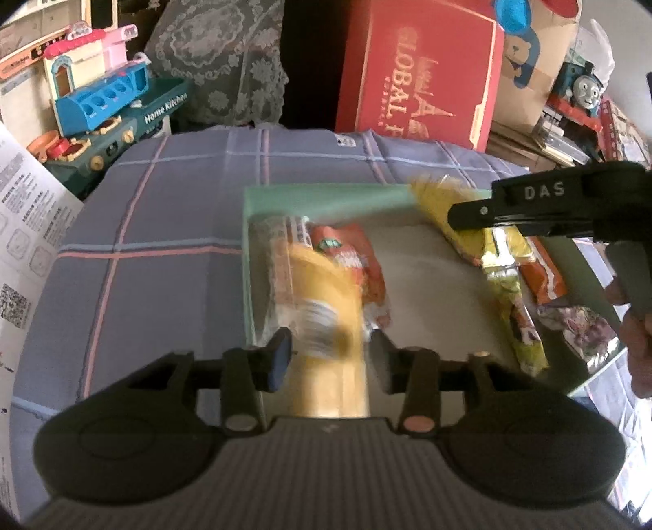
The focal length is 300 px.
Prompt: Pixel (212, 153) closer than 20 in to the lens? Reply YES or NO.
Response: YES

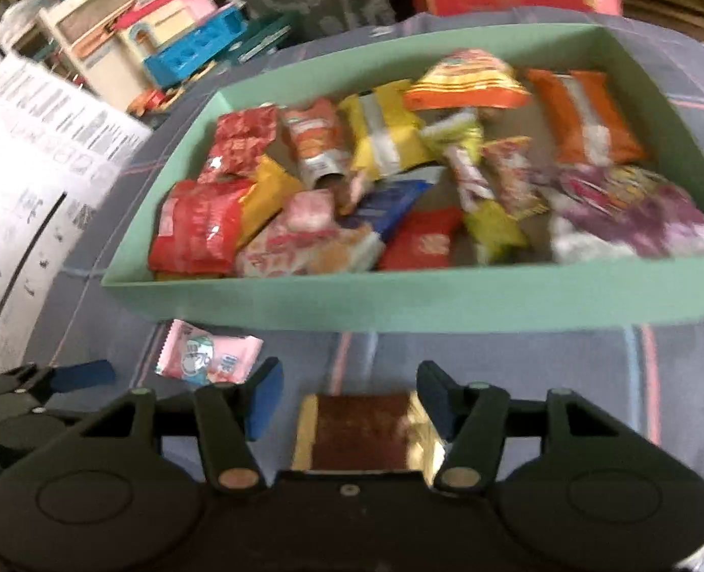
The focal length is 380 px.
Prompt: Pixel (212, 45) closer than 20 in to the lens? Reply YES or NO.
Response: NO

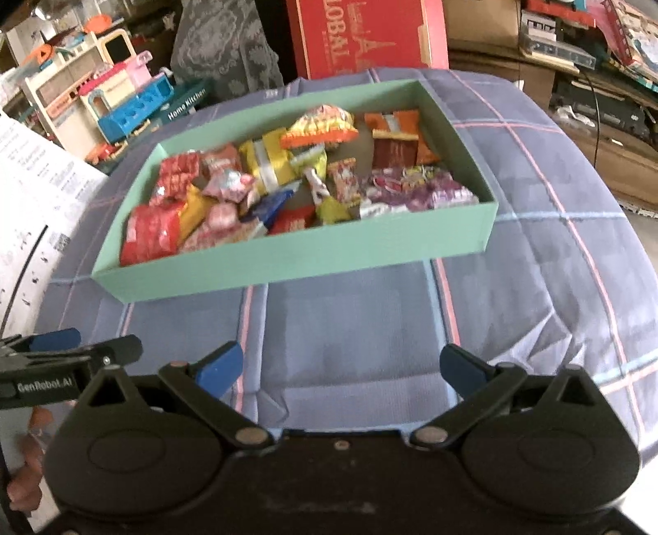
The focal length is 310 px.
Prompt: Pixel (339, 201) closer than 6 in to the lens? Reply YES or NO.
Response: NO

